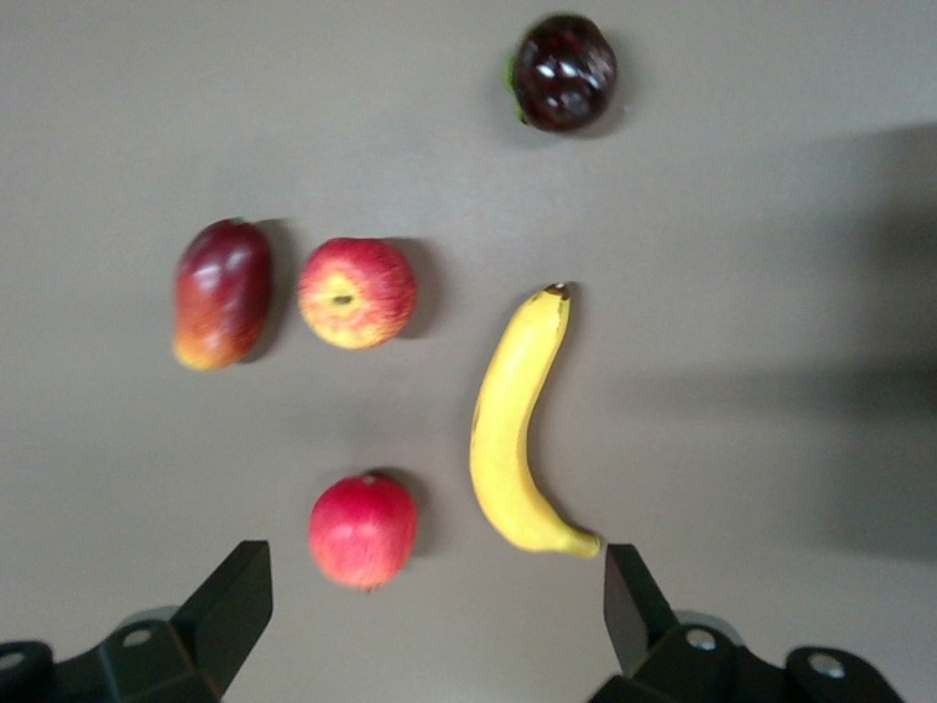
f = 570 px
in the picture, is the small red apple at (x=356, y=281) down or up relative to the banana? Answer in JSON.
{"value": "up"}
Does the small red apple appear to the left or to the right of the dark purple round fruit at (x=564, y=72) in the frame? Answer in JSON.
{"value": "left"}
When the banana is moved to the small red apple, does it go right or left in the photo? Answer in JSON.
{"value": "left"}
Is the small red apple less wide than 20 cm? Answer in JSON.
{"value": true}
